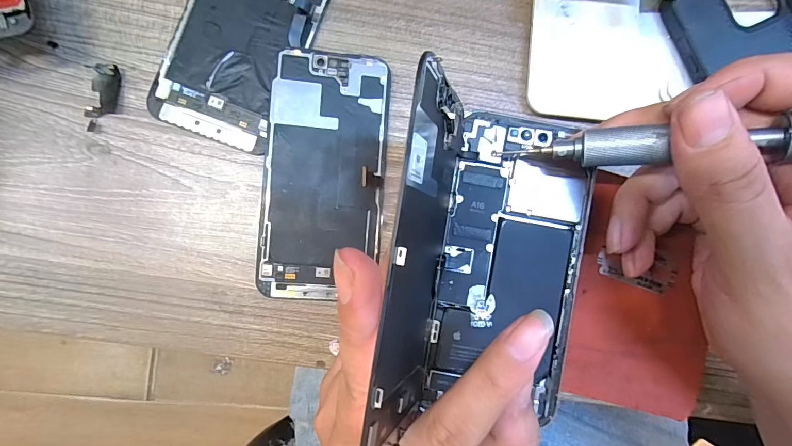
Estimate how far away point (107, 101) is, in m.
0.216
